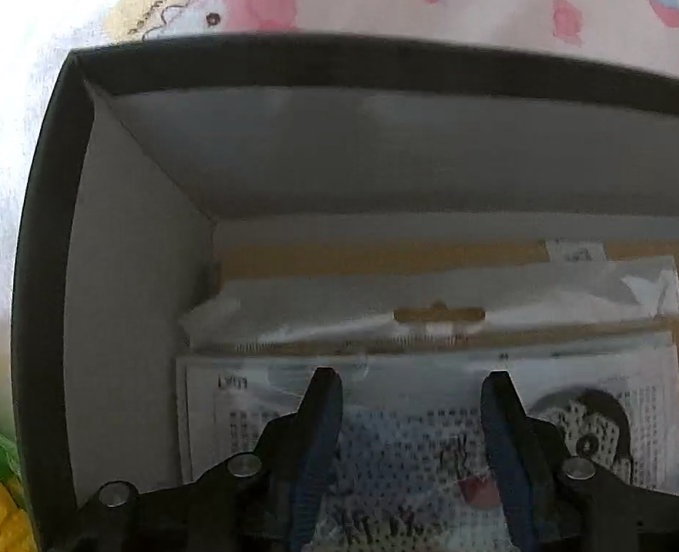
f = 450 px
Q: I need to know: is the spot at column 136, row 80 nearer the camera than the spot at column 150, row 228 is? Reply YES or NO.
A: YES.
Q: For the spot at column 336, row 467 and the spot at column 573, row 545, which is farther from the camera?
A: The spot at column 336, row 467.
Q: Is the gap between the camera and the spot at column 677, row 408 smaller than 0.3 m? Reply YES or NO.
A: YES.
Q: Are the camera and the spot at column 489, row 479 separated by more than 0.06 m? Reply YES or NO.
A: YES.
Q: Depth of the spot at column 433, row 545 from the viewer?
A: Approximately 0.113 m.
